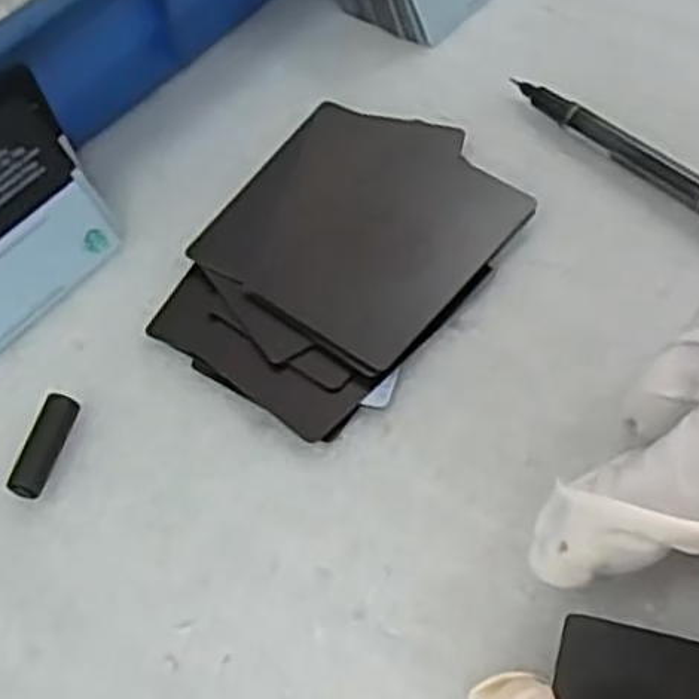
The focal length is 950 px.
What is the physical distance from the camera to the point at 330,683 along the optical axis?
0.779ft

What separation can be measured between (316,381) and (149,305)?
0.064 metres

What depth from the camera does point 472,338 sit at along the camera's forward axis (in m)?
0.295

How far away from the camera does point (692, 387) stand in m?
0.222

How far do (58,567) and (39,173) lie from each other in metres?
0.125

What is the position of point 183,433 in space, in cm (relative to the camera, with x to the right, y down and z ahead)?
(-4.9, 2.5, 28.2)

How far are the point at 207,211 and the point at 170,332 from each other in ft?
0.178

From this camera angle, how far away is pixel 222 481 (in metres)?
0.272

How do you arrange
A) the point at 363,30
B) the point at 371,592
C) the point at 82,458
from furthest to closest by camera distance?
the point at 363,30, the point at 82,458, the point at 371,592

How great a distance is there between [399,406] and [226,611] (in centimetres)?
7.7

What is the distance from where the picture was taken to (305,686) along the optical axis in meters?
0.237

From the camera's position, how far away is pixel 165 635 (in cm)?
24.7

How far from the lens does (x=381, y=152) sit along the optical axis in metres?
0.333

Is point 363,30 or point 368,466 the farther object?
point 363,30

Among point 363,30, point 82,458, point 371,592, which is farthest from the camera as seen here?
point 363,30

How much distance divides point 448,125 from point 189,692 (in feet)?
0.699

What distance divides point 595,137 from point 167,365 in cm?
16.8

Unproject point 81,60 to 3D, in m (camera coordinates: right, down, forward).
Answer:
(-0.092, -0.099, 0.336)

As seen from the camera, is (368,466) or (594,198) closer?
(368,466)

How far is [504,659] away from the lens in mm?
237

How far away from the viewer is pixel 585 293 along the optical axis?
11.87 inches

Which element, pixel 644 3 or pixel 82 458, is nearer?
pixel 82 458

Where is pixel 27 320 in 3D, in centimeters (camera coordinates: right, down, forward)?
(-10.2, -0.9, 30.8)
